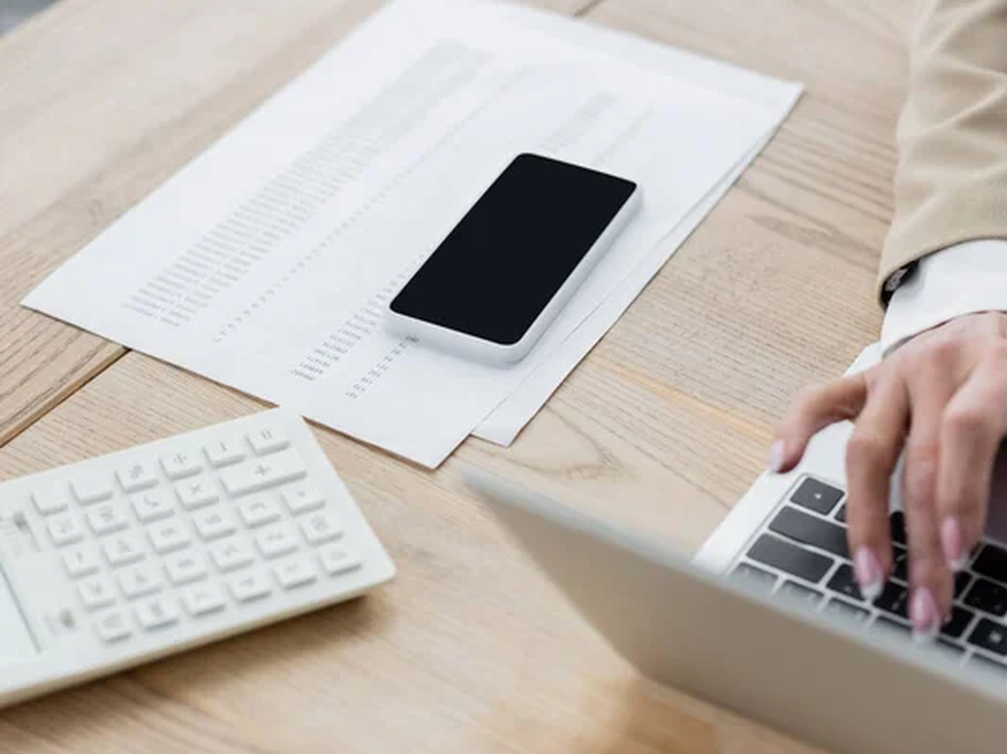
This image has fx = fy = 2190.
the smartphone span across (m) = 0.06
viewer distance to the white shirt cuff (m) = 0.96
camera depth of the smartphone (m) = 1.01
